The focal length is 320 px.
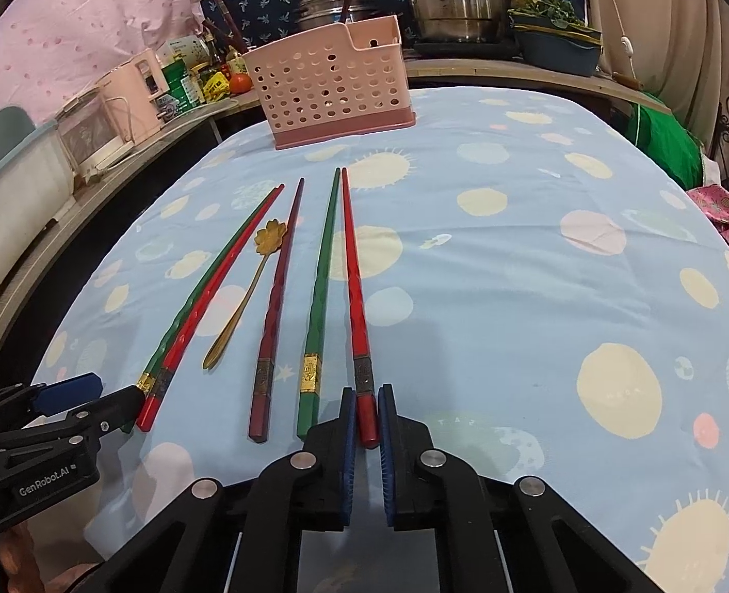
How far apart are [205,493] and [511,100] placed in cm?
54.8

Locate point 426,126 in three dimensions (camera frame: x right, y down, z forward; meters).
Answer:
(0.070, -0.194, 0.323)

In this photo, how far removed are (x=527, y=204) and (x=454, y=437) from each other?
163mm

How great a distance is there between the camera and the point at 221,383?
147 mm

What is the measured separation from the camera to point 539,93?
0.433 meters

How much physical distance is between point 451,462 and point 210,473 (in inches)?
4.23

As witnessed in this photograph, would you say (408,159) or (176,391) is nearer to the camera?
(176,391)

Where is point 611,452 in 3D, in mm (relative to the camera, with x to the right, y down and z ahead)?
(96, 58, 84)

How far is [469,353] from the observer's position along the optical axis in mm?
131

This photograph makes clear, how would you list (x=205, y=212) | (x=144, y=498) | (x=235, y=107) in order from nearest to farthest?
1. (x=144, y=498)
2. (x=205, y=212)
3. (x=235, y=107)

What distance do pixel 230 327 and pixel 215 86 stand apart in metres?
1.081

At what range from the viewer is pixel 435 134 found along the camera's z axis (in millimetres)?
301

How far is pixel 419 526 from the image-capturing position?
2.31 inches

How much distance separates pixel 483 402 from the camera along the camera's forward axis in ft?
0.376

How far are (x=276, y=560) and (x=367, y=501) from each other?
2.56 inches

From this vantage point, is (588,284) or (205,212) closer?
(588,284)

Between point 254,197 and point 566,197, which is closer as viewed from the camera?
point 566,197

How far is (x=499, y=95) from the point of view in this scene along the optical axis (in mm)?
412

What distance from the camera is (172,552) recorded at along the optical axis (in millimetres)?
41

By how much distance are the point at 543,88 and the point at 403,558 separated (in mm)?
757

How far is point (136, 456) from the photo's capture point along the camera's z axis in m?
0.125

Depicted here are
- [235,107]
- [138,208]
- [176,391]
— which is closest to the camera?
[176,391]

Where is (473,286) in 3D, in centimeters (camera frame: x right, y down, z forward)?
(5.5, -0.6, 15.5)
